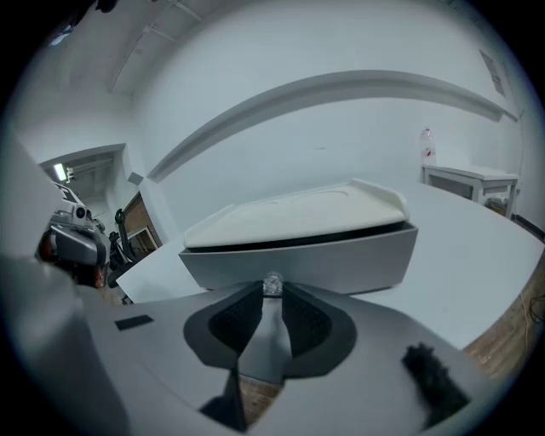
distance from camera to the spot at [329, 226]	3.9 inches
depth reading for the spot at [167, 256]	12.2 inches
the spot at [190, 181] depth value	55.3 inches
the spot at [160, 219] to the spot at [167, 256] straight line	81.2 inches
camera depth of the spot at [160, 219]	66.9 inches
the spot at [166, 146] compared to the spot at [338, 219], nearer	the spot at [338, 219]
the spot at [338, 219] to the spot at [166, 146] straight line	73.9 inches
